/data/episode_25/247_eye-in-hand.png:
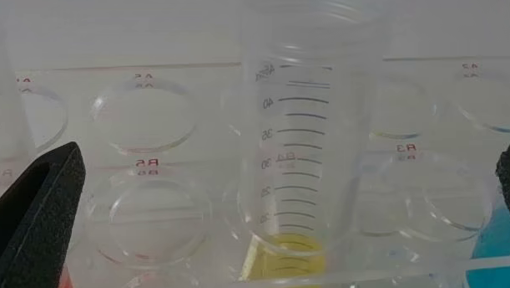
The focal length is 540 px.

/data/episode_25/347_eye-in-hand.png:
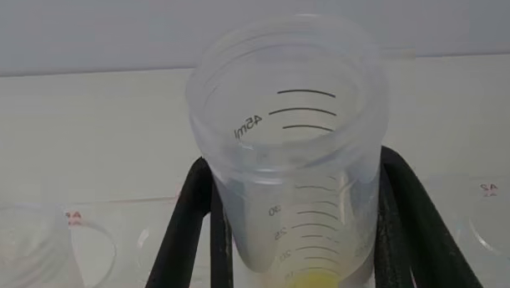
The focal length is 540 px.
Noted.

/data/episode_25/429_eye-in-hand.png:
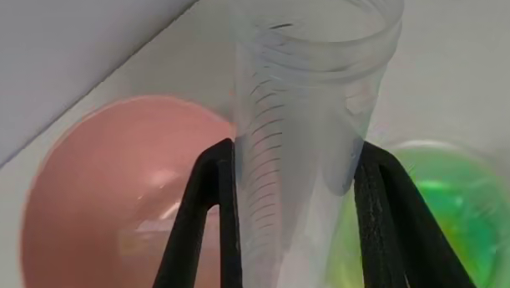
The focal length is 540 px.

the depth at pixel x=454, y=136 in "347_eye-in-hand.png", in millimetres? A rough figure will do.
316
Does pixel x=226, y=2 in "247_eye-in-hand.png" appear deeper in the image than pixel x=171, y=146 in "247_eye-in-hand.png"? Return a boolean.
True
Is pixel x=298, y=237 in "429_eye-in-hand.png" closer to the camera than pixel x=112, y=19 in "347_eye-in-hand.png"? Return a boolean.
True
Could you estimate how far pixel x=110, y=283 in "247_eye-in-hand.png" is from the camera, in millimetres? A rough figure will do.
193
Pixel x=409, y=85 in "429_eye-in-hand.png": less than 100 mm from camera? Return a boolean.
False
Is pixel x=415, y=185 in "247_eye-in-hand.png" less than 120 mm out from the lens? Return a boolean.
False
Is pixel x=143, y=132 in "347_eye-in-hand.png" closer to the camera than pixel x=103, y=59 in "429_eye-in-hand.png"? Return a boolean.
True
